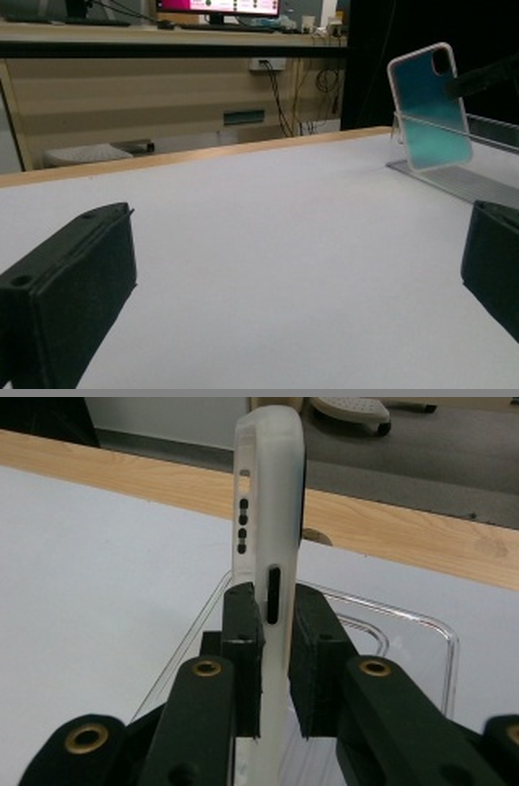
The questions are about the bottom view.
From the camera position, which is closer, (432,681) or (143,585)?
(432,681)

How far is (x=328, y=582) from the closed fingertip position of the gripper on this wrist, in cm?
15.3

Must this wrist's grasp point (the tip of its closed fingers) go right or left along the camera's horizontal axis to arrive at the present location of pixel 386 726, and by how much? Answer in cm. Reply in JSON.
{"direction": "right", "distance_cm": 1.8}

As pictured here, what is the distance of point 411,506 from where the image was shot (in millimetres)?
1290

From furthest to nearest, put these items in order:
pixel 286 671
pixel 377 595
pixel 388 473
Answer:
pixel 388 473, pixel 377 595, pixel 286 671

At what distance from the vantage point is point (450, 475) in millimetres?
1404

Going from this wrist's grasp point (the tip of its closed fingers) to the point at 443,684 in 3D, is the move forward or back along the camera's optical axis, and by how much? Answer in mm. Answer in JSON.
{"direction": "forward", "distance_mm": 92}

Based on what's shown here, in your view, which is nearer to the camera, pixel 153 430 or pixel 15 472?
pixel 15 472

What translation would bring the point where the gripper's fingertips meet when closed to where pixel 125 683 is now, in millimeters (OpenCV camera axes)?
(-84, 47, 97)

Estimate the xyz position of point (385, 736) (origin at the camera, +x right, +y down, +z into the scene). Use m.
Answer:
(0.020, 0.023, 0.057)

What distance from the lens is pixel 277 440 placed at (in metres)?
0.073

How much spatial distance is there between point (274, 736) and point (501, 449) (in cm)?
185.3

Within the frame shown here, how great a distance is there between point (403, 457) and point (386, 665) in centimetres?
163.8

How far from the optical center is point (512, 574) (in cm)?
28.3

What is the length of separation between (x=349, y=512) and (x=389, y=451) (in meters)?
1.387

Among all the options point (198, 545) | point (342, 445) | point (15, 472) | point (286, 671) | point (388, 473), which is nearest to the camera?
point (286, 671)

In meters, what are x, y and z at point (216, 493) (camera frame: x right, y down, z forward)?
(-0.045, -0.103, 0.367)

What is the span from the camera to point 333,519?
33.3 centimetres

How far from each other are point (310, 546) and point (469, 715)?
153 mm

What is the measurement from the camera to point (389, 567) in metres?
0.265

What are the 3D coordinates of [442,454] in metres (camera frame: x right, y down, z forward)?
(0.761, -0.574, 1.507)

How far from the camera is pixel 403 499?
131.5 cm

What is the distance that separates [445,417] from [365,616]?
6.189ft

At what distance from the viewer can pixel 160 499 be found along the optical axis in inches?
14.27

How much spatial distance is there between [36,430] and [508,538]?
5.145 ft

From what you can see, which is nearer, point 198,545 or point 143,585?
point 143,585

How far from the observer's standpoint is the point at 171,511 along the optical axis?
1.042 ft
